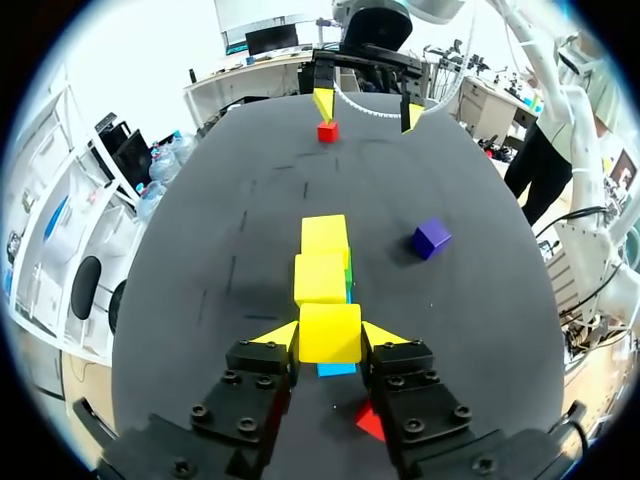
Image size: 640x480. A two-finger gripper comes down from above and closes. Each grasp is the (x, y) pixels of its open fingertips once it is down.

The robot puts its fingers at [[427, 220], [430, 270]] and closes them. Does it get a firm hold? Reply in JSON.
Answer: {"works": true}

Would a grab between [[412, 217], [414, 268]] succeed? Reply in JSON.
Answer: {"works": false, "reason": "slips"}

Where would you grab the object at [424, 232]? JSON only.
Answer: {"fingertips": [[418, 221], [445, 263]]}

